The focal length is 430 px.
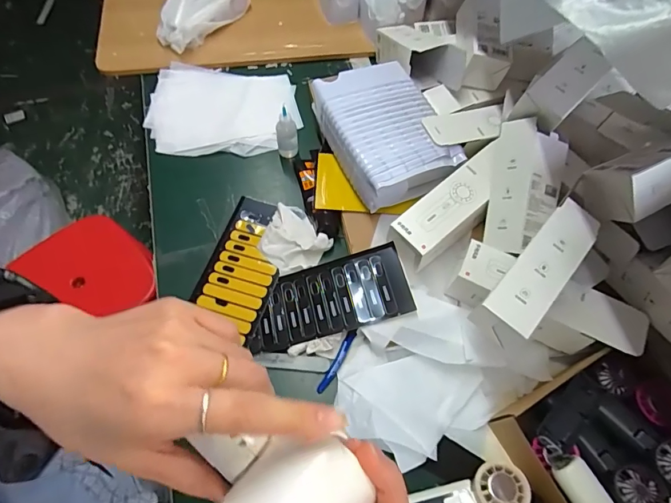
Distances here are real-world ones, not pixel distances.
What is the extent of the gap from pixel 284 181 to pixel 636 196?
508 mm

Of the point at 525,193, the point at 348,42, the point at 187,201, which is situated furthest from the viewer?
the point at 348,42

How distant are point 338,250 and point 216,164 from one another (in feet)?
0.874

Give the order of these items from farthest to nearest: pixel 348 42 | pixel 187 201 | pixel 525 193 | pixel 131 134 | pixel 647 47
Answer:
pixel 131 134 > pixel 348 42 > pixel 187 201 > pixel 525 193 > pixel 647 47

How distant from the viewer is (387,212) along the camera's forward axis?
26.17 inches

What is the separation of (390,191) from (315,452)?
468mm

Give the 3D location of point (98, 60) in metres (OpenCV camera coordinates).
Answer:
(-0.447, -0.361, 0.805)

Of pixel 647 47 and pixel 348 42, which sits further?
pixel 348 42

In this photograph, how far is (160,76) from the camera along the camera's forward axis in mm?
806

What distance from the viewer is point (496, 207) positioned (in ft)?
1.981

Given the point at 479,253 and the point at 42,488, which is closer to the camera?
the point at 42,488

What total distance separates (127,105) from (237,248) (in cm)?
137.2

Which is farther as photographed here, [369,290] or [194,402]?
[369,290]

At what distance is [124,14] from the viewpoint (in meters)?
0.853

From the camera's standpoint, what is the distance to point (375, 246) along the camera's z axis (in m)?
0.640

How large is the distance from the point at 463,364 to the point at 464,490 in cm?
15.1

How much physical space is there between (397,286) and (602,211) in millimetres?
275

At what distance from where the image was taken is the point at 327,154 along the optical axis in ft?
2.327

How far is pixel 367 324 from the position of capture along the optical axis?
23.03 inches

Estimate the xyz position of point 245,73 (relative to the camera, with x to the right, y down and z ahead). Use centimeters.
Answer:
(-17.5, -34.7, 83.1)

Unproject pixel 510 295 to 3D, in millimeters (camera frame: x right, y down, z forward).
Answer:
(201, 51, 489)

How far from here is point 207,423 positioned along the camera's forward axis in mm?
174

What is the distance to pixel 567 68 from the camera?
0.574 m
